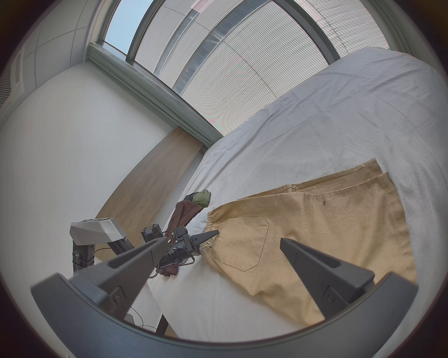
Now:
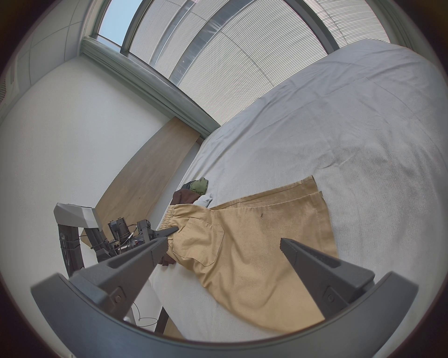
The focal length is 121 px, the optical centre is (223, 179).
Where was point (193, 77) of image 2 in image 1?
[197, 87]
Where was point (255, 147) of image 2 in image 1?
[258, 161]
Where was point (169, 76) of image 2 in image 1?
[172, 85]
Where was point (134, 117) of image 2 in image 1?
[138, 126]
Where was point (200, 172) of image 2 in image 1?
[202, 183]
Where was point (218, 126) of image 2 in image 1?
[221, 136]
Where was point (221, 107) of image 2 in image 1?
[224, 117]
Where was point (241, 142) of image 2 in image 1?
[244, 155]
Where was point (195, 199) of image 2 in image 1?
[198, 211]
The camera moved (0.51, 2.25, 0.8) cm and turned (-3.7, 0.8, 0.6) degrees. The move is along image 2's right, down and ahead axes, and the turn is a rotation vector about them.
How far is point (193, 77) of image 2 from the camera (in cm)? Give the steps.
Same point in image 1: (197, 87)
Lens distortion: too large to triangulate
Estimated depth ≈ 97.3 cm
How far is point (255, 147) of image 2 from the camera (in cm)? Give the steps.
Same point in image 1: (258, 161)
Lens distortion: small
Without the rotation = (258, 161) rotated by (3.7, -0.8, -0.6) degrees = (256, 153)
Parallax in y = 153 − 147 = 6 px, too small to triangulate
Estimated depth ≈ 45.6 cm
